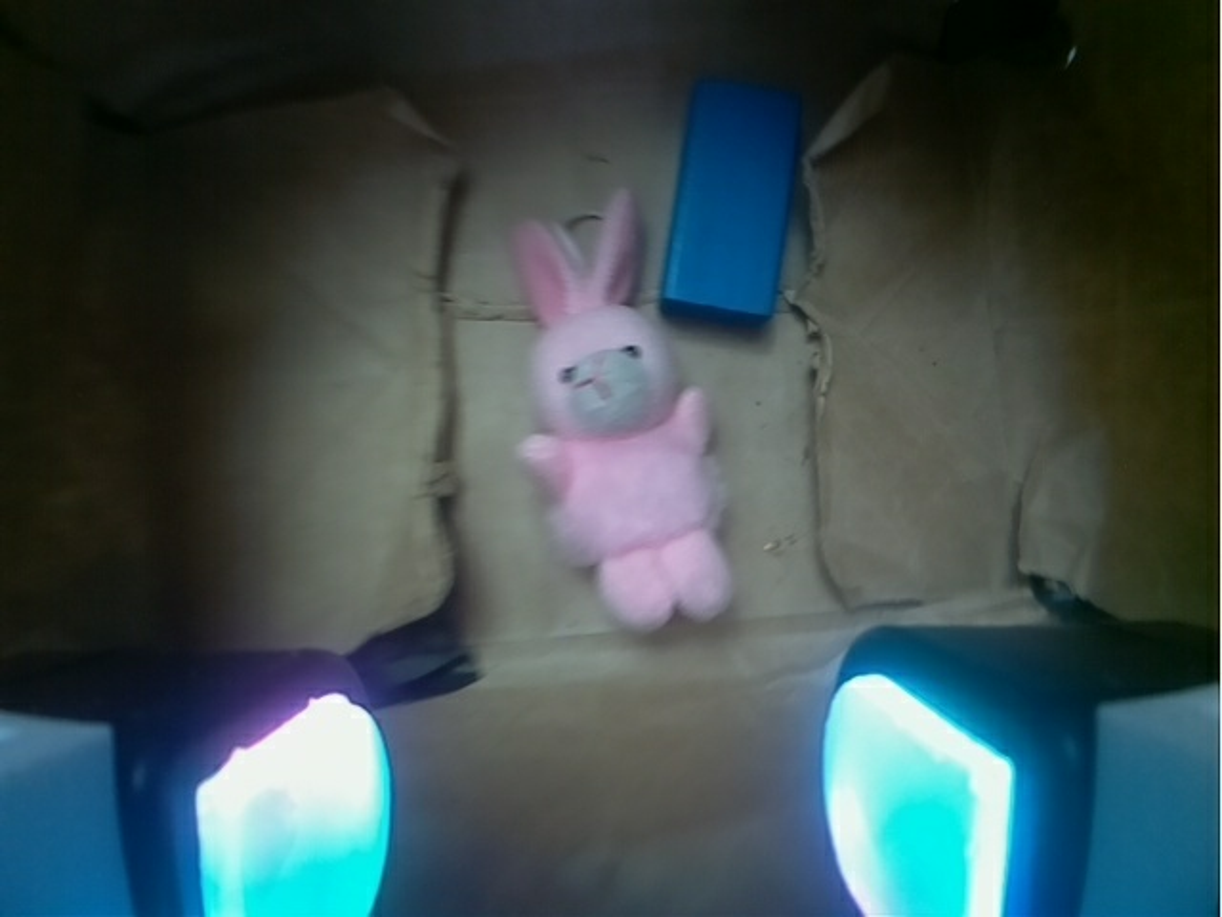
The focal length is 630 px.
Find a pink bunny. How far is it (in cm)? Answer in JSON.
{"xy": [621, 463], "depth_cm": 14.4}
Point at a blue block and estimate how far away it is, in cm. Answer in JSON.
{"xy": [745, 128], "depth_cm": 16.6}
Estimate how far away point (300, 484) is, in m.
0.175
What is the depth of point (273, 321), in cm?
17.8
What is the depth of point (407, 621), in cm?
17.1
